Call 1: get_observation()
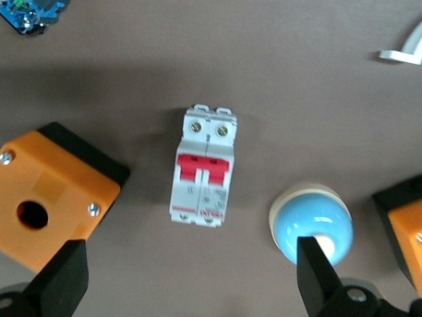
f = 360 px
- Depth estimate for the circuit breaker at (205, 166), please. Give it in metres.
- 0.215 m.
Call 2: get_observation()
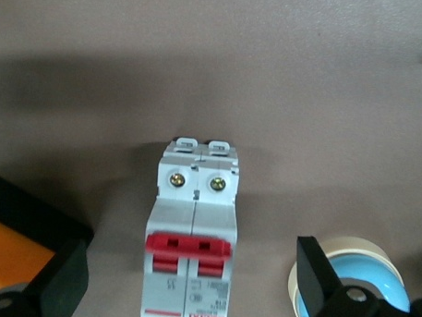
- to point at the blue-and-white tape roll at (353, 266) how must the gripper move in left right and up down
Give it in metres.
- 0.083 m to the right; 0.022 m down.
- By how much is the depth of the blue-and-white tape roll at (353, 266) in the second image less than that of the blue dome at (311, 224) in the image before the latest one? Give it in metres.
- 0.069 m.
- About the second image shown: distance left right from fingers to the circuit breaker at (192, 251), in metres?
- 0.002 m to the right.
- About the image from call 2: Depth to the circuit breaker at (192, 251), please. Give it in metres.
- 0.129 m.
